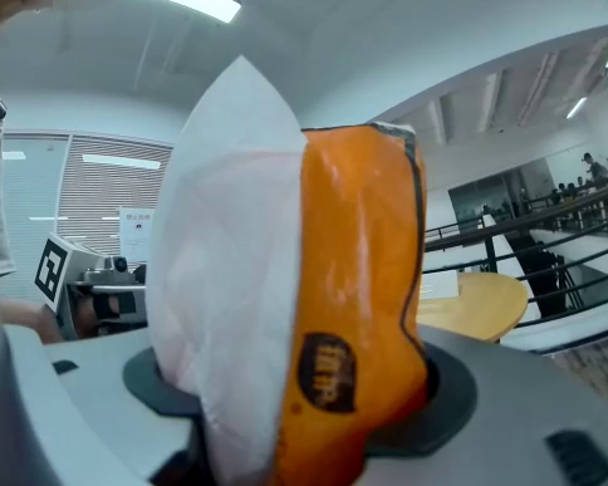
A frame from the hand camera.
Along the camera's viewing axis, the surface at [418, 86] is 1.05 m out.
Measured from the camera, the farther of the surface at [464, 155] and the surface at [367, 101] is the surface at [464, 155].
Measured from the camera, the closer of the surface at [461, 217] and the surface at [412, 97] is the surface at [412, 97].
